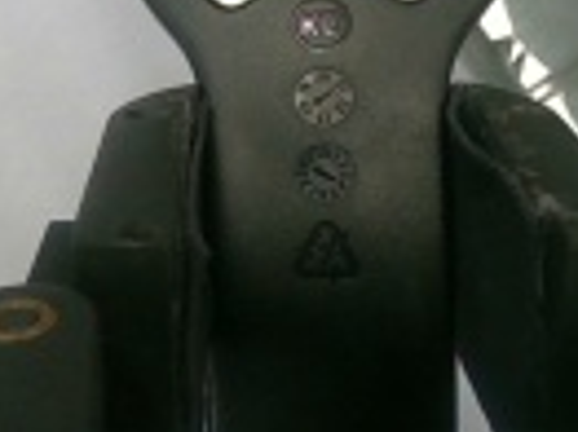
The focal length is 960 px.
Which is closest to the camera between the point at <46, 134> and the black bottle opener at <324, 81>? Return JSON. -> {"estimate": "black bottle opener at <324, 81>"}
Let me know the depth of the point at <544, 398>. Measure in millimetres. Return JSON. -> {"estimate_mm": 80}
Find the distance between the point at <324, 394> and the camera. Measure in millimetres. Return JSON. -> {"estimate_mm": 94}
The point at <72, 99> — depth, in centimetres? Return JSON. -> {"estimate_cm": 20}
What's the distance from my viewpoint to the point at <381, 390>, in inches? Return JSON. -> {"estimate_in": 4}
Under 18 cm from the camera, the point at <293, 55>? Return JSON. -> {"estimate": true}
